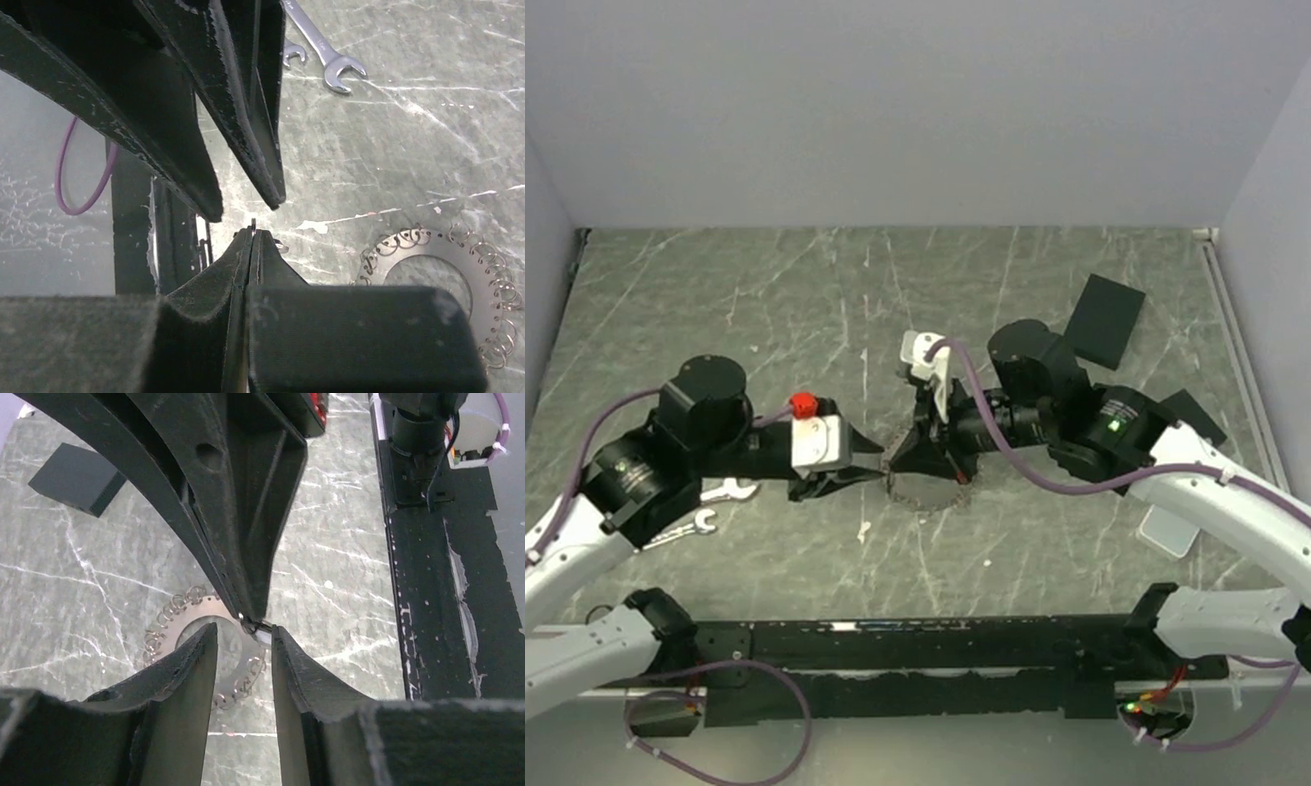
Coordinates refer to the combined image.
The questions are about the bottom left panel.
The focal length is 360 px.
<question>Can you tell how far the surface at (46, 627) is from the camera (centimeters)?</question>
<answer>49.7 centimeters</answer>
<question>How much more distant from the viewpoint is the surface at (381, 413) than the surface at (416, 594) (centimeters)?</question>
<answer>11.6 centimeters</answer>
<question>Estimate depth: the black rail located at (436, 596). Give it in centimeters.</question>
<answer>39.4 centimeters</answer>
